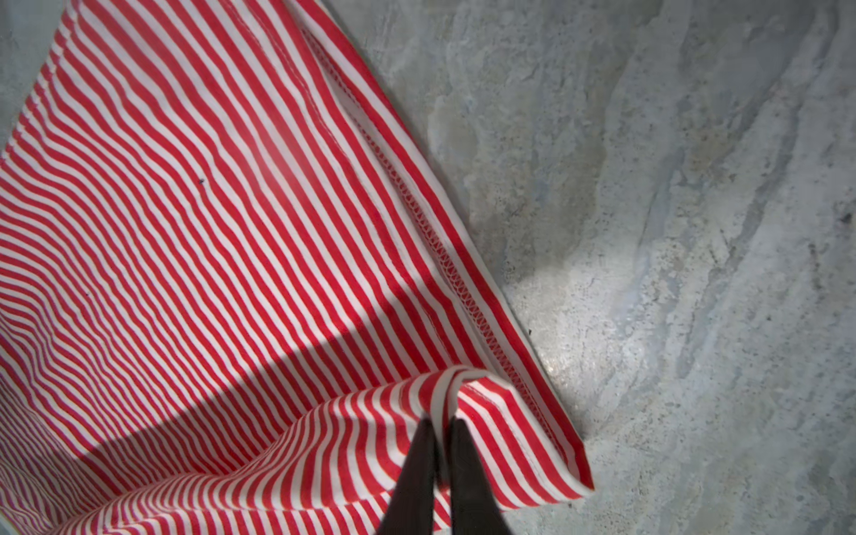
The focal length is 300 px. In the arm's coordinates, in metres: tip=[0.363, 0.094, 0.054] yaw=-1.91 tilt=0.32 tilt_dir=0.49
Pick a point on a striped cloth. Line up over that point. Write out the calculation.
Striped cloth: pixel (251, 299)
Going straight down, the gripper lands at: (458, 357)
Offset right in the image ≈ -0.108 m
Offset up in the image ≈ 0.017 m
Image right, in the arm's axes = (cos(yaw), sin(yaw)) = (cos(-1.91), sin(-1.91)) = (-0.333, -0.943)
Image up, in the arm's axes = (-sin(yaw), cos(yaw)) = (0.943, -0.333)
Move = offset right × image right + offset up × image up = -0.108 × (-0.333, -0.943) + 0.017 × (0.943, -0.333) = (0.052, 0.096) m
New position = tip + move = (0.363, 0.094) + (0.052, 0.096) = (0.415, 0.190) m
Length of the move = √(0.052² + 0.096²) = 0.109 m
Lined up already (within 0.02 m)? 0.109 ≥ 0.02, so no
